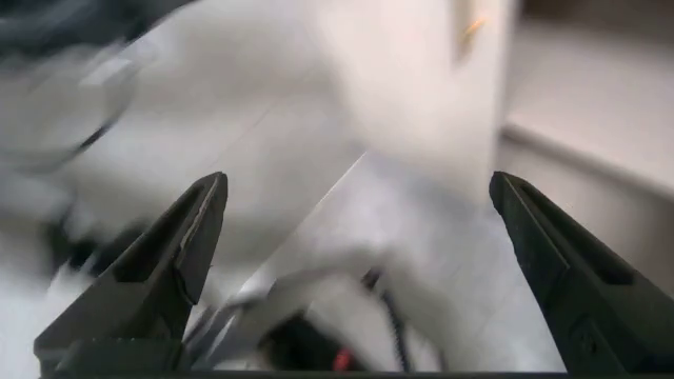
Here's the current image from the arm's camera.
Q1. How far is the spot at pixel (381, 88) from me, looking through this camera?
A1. Its depth is about 70.1 cm.

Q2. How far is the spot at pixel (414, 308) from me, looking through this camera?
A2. Its depth is about 83.1 cm.

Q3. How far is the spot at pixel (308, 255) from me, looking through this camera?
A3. Its depth is about 100.1 cm.

